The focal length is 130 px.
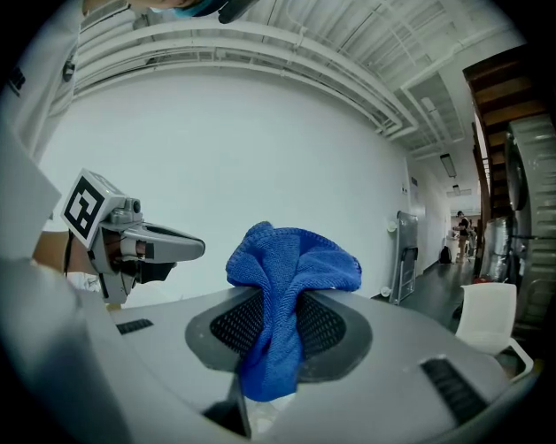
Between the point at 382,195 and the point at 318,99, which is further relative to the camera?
the point at 382,195

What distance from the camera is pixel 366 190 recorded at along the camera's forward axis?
1256mm

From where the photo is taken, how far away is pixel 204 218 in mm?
804

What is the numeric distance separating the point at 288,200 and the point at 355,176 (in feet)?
2.676

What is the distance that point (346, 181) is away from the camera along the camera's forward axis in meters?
1.167

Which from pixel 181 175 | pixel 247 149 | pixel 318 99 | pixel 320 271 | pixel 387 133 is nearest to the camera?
pixel 320 271

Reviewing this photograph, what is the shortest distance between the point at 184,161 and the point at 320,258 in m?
1.051

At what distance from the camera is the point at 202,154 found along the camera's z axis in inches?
31.47

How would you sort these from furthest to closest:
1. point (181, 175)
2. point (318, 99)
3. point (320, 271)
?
1. point (318, 99)
2. point (181, 175)
3. point (320, 271)

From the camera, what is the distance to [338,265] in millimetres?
95

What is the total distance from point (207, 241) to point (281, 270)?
33.43 inches

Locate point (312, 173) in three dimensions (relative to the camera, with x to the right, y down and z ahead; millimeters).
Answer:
(284, -402, 1049)

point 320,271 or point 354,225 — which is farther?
point 354,225

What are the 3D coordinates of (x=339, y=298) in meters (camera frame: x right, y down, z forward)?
(0.037, 0.047, 0.070)

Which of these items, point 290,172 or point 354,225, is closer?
point 290,172

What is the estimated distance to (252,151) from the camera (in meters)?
0.906

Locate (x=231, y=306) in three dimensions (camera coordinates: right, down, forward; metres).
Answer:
(-0.025, 0.046, 0.063)

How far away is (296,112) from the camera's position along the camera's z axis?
1.027m

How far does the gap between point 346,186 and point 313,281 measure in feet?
4.290

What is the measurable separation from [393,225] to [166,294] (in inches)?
89.43

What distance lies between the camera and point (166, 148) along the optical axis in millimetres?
715

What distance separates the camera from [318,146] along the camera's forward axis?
108.0cm

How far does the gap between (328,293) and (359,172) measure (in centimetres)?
153.7
